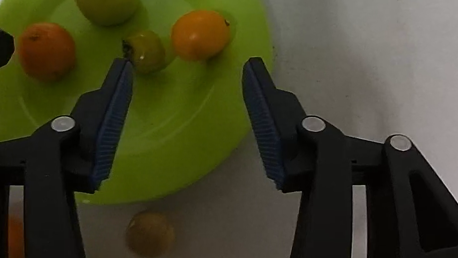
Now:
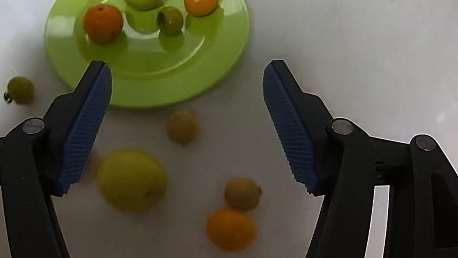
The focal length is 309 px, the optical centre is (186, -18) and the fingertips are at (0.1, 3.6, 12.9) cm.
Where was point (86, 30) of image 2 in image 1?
[24, 62]
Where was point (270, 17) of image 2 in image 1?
[305, 22]
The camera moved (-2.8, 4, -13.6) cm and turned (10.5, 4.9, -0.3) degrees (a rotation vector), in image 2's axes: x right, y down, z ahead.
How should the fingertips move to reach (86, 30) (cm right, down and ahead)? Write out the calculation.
Same point in image 1: (24, 62)
Lens distortion: too large to triangulate
Depth ≈ 30.6 cm
Right of the camera ≈ -10.5 cm
Down from the camera ≈ 5.0 cm
From the fingertips = (right, down, depth) - fingertips = (-10.5, 5.0, 30.6) - (0.1, 3.6, 12.9) = (-10.6, 1.4, 17.7) cm
Between the fingers? no
